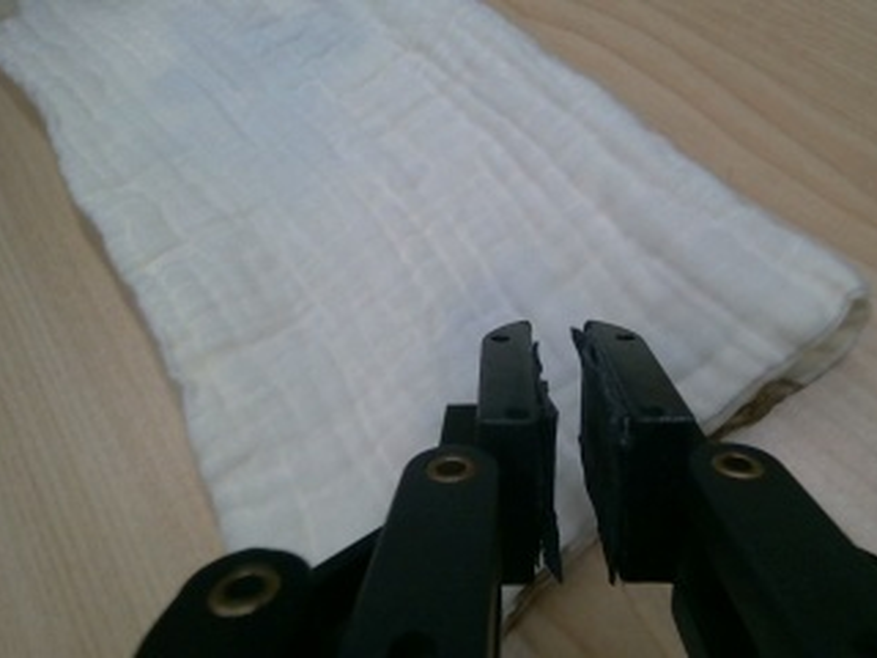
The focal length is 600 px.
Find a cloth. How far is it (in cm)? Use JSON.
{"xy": [368, 187], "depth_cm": 17.5}
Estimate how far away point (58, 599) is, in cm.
12.9
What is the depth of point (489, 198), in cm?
16.8
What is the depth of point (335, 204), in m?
0.173
